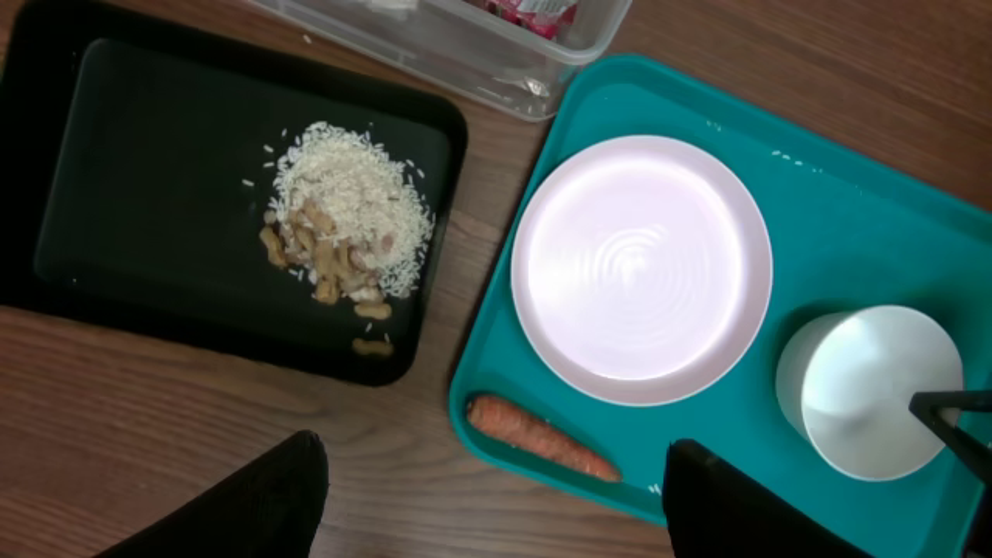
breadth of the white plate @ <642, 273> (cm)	18.5
